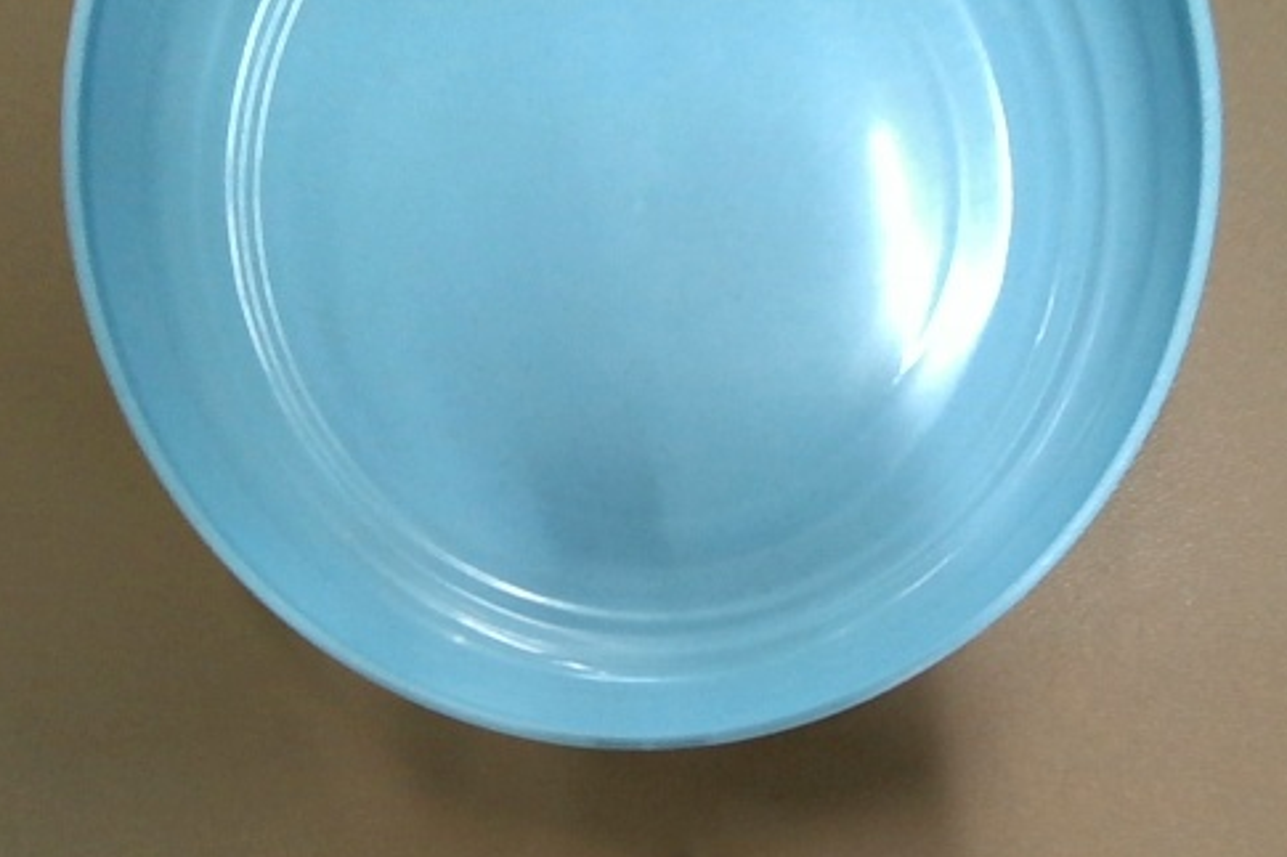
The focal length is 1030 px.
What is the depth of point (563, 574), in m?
0.203
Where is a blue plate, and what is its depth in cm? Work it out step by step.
Position in the image: (638, 311)
Edge pixels: (94, 326), (1190, 326)
Size in pixels = 1190 − 94 = 1096 px
Actual size ≈ 18.9 cm
Depth = focal length × actual size ÷ size in pixels = 1030 × 18.9 ÷ 1096 = 17.8 cm
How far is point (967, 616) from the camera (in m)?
0.177
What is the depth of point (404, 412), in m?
0.202
